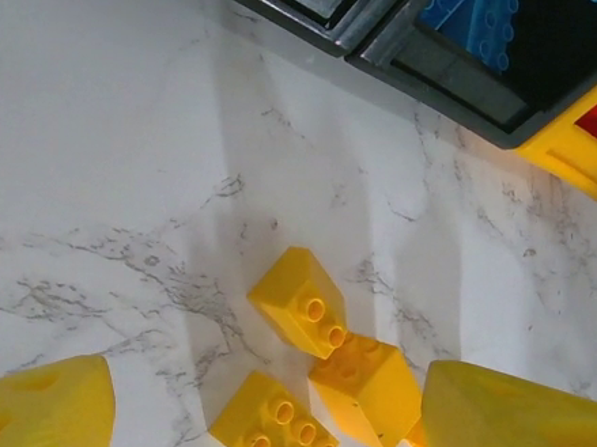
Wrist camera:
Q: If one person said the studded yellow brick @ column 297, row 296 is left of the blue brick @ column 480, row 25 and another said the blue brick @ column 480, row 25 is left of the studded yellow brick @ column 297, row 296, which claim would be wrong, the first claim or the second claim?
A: the second claim
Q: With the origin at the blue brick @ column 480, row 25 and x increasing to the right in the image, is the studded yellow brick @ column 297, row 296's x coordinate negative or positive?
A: negative
